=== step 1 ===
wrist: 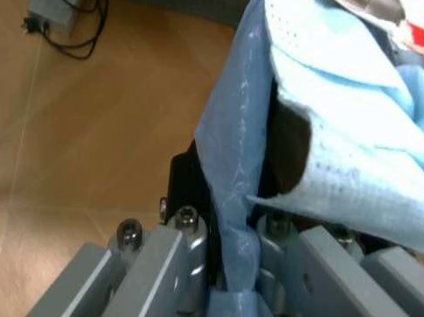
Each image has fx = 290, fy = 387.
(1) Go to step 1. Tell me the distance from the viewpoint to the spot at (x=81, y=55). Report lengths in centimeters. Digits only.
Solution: 91.8
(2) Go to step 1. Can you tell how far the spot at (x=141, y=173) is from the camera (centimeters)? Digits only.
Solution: 88.1
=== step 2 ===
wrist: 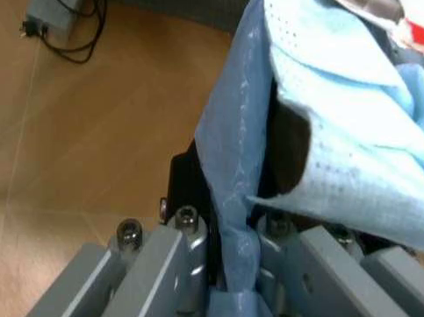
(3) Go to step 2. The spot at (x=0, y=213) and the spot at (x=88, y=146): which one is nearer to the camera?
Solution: spot at (x=0, y=213)
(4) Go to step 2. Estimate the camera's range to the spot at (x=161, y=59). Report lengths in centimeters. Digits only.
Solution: 102.0
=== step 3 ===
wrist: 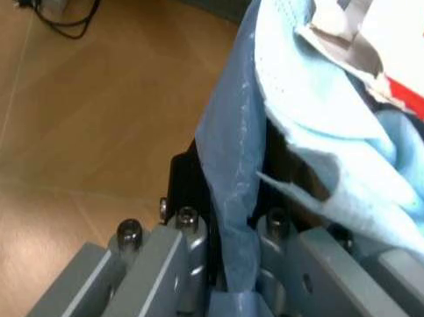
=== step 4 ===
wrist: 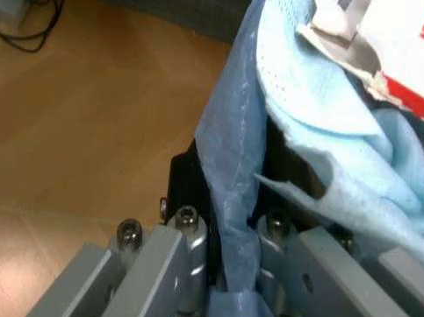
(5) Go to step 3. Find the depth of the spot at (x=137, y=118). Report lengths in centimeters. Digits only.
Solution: 90.5
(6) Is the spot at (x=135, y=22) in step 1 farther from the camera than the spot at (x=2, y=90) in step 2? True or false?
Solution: true
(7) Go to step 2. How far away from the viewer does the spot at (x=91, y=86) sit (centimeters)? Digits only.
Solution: 90.5
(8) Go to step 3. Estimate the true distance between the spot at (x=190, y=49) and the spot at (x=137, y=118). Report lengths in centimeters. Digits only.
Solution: 29.3
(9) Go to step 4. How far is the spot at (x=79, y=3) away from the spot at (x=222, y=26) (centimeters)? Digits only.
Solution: 52.6
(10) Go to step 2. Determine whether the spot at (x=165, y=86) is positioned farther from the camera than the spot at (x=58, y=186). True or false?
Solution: true
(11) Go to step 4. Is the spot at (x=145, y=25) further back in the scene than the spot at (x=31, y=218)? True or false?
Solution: true
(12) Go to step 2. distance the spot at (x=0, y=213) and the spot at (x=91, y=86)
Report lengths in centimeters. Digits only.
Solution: 37.8
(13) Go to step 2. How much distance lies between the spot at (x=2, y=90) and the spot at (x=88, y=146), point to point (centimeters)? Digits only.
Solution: 28.8
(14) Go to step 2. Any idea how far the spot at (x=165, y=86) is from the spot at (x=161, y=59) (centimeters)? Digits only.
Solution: 8.8
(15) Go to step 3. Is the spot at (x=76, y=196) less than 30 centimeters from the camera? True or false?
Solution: false
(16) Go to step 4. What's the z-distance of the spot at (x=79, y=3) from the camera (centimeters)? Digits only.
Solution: 96.7
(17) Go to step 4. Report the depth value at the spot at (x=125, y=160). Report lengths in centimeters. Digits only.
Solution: 88.1
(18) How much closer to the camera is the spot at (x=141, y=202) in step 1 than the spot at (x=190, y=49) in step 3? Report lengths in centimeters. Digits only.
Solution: 18.0
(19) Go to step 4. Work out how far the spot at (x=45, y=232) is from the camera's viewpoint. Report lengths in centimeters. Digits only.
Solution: 75.2
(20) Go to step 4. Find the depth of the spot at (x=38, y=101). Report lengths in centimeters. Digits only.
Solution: 83.2
